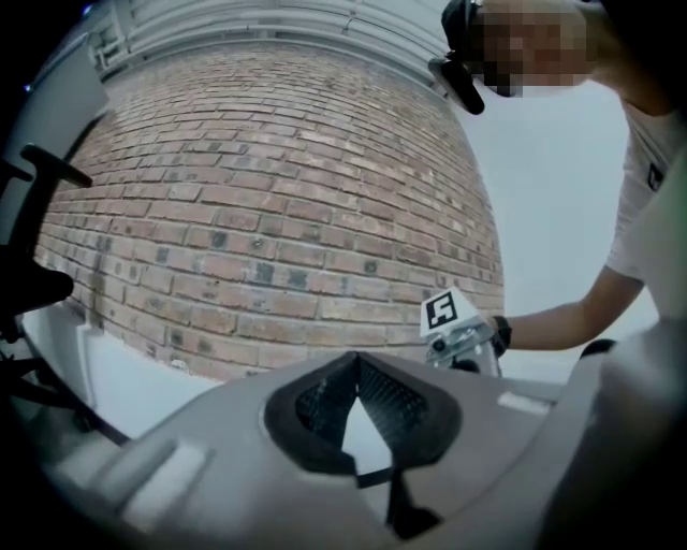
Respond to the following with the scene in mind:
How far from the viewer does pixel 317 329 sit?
34.8 cm

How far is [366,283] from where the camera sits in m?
0.403

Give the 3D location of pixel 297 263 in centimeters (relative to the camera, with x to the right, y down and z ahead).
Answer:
(-11.5, -2.0, 35.8)

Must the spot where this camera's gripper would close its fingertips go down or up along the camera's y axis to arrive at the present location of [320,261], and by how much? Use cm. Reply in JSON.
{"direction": "up", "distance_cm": 7.9}

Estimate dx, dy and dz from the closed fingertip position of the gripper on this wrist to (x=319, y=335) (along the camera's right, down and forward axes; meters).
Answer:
(-0.073, 0.090, 0.238)

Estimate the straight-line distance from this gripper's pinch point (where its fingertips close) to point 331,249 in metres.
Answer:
0.303

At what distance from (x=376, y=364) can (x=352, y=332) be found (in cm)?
29.9

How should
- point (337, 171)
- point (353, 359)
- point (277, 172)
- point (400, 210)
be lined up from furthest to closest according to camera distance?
1. point (400, 210)
2. point (337, 171)
3. point (277, 172)
4. point (353, 359)

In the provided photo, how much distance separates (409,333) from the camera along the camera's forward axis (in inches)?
16.56

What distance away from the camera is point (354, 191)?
43.6 centimetres

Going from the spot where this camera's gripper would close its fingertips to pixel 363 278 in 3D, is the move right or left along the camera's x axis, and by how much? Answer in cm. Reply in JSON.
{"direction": "right", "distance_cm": 3.0}

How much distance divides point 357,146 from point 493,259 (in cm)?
78.3

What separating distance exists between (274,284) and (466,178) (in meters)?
1.009

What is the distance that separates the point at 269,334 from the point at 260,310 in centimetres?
5.5

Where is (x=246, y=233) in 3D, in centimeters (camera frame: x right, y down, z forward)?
(-23.5, -9.0, 33.1)

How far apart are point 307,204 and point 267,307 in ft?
0.874

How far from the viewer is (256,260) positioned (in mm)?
330

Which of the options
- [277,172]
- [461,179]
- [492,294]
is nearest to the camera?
[277,172]

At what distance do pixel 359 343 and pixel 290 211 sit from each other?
36.5 cm

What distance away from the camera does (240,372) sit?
0.280m

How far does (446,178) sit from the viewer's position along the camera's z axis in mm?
603

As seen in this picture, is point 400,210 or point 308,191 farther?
point 400,210

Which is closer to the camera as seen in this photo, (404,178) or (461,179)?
(404,178)

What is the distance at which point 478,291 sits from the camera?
550 mm

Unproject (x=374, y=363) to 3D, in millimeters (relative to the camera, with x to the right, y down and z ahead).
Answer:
(15, 55, 89)

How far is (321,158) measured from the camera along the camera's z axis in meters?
0.422

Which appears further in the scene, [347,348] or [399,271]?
[399,271]
